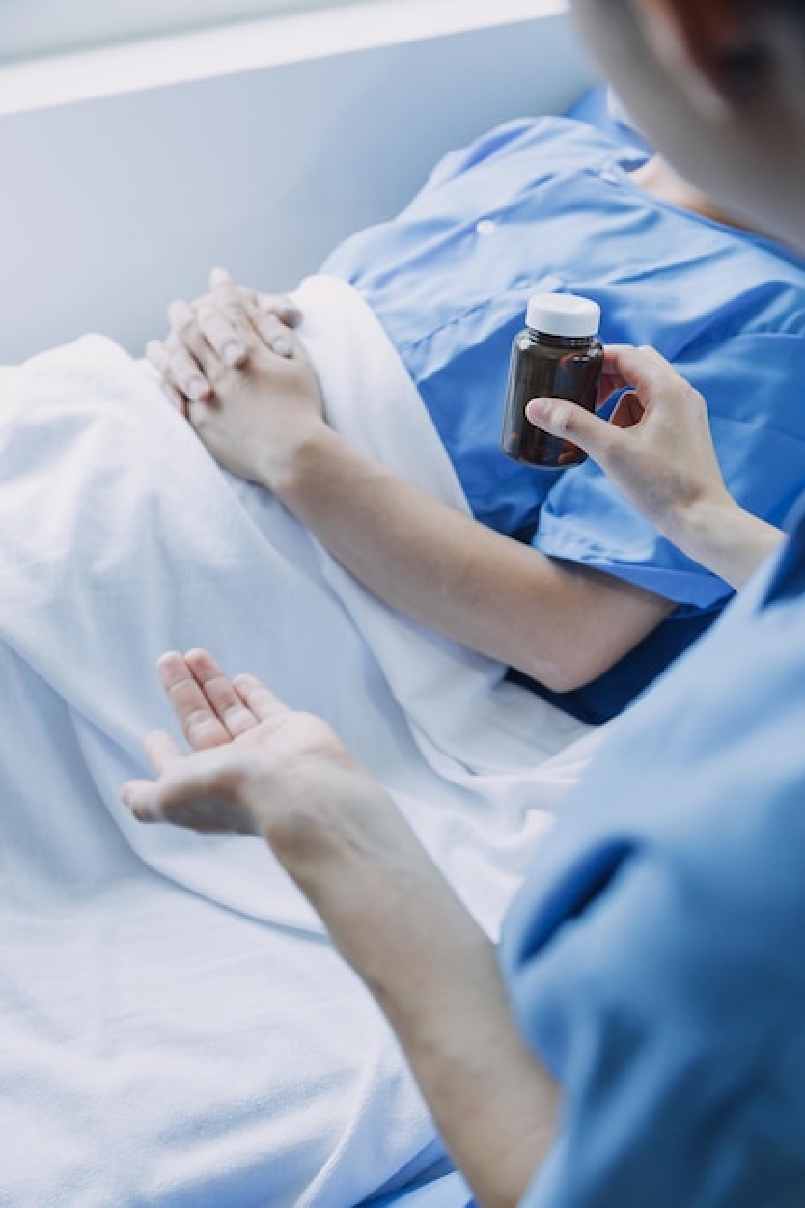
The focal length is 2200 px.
<question>How much jaw opening does the brown pill bottle located at column 553, row 373 require? Give it in centimeters. Roughly is fine.</question>
<answer>5</answer>
<question>Give me the range from the camera to the white bottle cap located at column 562, row 315. Give it in centimeters. Roughly is fine.</question>
<answer>109</answer>
<question>From where this photo was taken, how far away is the brown pill bottle located at column 553, row 373? Give it in centimeters. Roughly is fine.</question>
<answer>111</answer>
<question>how long is the thing, the white bottle cap located at column 562, row 315
Give it in centimeters. Roughly is fine.</question>
<answer>4</answer>
<question>What's the real length of the brown pill bottle located at column 553, row 373, longest dimension? Give it in centimeters. Roughly is fine.</question>
<answer>9</answer>
